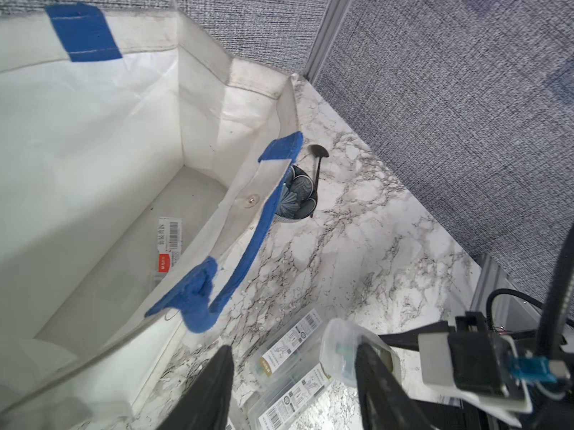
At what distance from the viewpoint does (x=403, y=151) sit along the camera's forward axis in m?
0.698

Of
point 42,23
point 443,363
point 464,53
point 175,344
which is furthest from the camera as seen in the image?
point 464,53

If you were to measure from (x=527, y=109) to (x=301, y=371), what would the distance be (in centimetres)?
65.2

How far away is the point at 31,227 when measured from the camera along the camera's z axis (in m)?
0.231

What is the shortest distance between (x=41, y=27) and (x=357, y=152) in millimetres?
600

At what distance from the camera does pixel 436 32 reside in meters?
0.544

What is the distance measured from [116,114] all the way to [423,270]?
59.8 cm

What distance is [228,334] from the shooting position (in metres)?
0.324

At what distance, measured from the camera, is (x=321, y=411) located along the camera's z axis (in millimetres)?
322

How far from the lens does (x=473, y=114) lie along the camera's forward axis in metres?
0.557

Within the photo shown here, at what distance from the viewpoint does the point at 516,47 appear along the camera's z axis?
46.9cm

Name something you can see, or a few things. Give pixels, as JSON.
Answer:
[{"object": "blue handle", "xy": [256, 238]}]

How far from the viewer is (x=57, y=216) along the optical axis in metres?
0.254

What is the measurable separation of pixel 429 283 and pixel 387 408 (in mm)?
547

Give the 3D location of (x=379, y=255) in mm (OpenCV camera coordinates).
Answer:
(196, 81, 502)

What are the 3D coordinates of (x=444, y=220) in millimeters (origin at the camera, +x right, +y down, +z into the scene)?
(466, 16, 703)

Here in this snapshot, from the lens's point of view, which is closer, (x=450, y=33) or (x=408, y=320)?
(x=408, y=320)

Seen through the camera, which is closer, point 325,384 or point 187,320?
point 187,320
